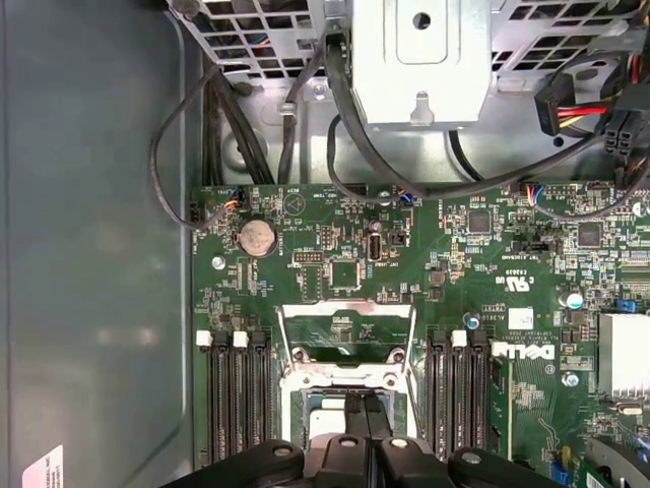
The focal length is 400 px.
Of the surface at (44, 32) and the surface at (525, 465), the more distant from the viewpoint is the surface at (525, 465).
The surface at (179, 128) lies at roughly 221 millimeters from the camera.
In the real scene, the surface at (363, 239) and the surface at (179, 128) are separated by 119 millimeters, point to point.
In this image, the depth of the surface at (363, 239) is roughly 227 millimeters.
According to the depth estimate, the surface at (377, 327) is 228 millimeters from the camera.
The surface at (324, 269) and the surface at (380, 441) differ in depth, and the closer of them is the surface at (380, 441).
